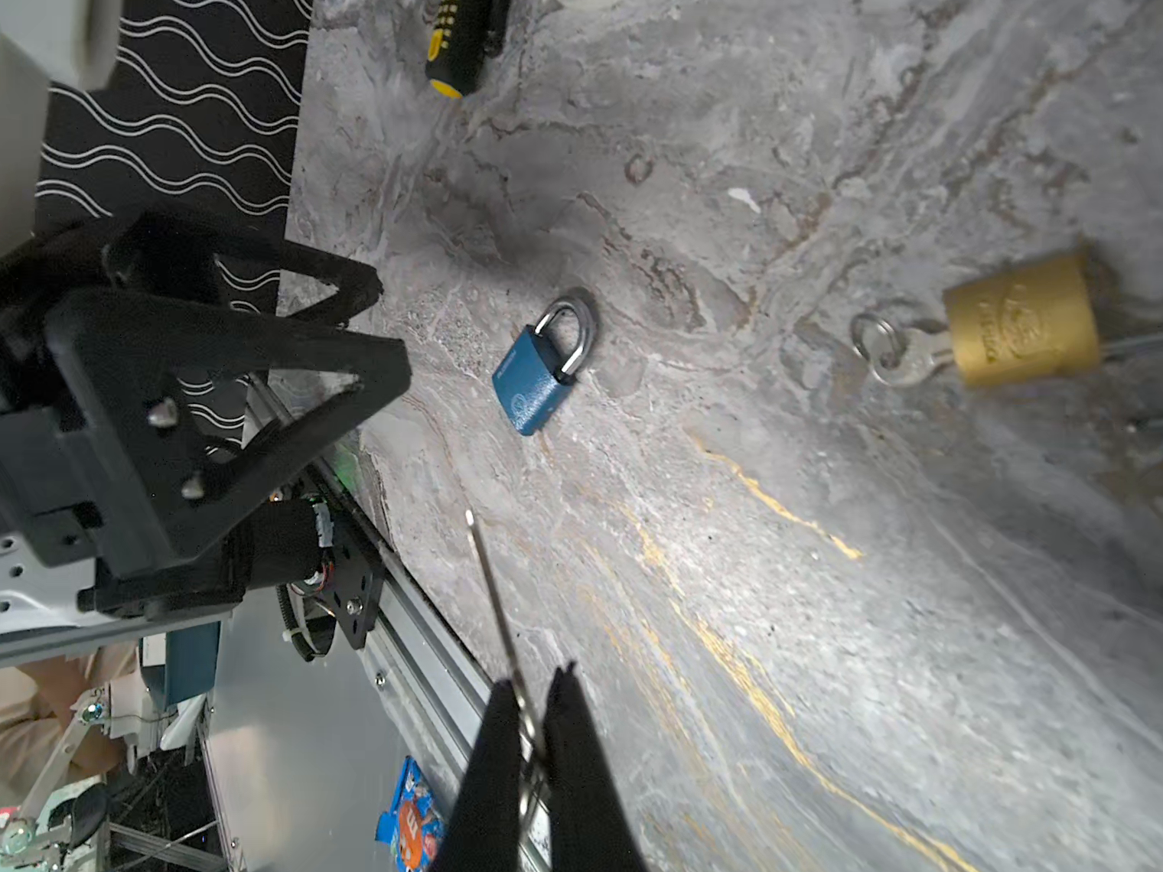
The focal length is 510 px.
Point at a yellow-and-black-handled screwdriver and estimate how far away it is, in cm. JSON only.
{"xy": [466, 38], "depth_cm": 27.4}
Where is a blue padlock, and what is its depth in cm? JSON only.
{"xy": [532, 379], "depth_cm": 23.5}
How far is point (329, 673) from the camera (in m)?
0.427
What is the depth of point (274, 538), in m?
0.390
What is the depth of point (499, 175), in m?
0.278
